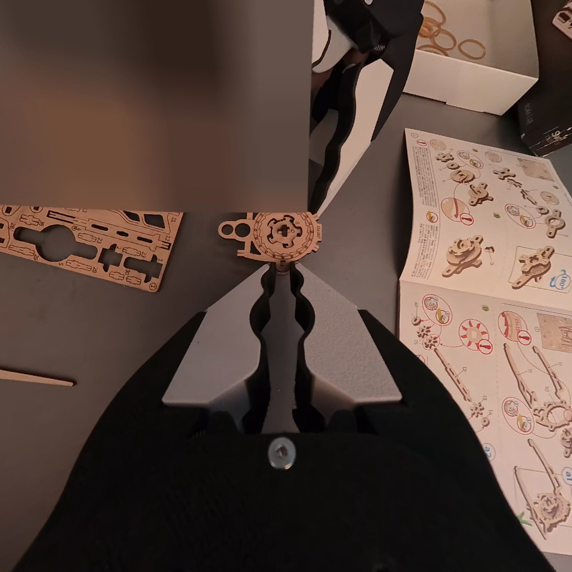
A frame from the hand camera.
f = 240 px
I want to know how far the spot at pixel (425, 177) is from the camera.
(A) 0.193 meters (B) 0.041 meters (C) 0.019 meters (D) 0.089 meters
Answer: (A) 0.193 meters
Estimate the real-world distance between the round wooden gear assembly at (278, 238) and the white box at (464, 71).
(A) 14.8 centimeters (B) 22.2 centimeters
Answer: (B) 22.2 centimeters
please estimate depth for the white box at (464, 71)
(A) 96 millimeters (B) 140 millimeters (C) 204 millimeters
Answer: (C) 204 millimeters
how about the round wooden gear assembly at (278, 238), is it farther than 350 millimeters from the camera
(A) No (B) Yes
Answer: (A) No
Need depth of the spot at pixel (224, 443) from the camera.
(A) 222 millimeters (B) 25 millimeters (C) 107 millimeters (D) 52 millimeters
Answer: (D) 52 millimeters
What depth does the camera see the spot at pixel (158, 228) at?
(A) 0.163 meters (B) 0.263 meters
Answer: (A) 0.163 meters
